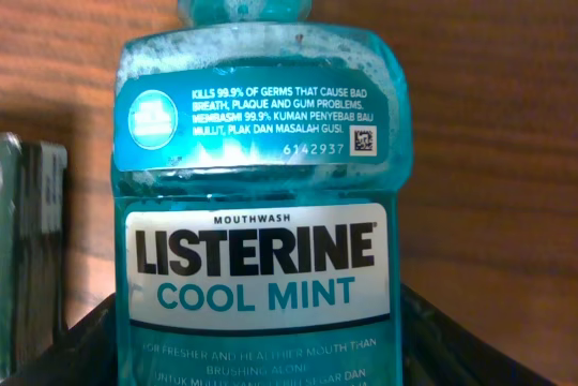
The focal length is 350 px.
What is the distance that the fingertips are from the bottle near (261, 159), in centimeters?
about 5.1 centimeters

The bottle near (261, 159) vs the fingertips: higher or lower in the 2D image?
higher

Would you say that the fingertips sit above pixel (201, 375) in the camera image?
yes

